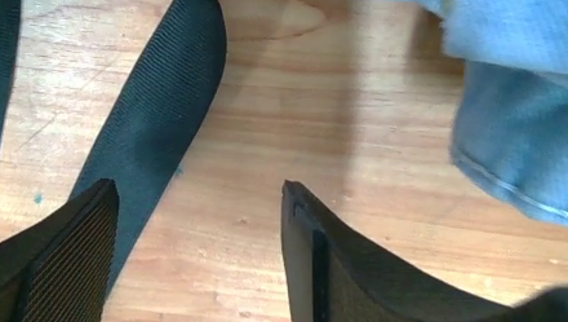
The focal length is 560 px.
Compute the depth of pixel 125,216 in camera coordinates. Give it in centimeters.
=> 17.2 centimeters
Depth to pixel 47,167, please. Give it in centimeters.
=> 16.4 centimeters
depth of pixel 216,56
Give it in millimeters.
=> 148 millimeters
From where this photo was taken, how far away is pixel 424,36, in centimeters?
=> 15.2 centimeters
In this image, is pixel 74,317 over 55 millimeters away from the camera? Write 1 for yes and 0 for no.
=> 1
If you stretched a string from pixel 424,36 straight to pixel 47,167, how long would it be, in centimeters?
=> 11.6 centimeters
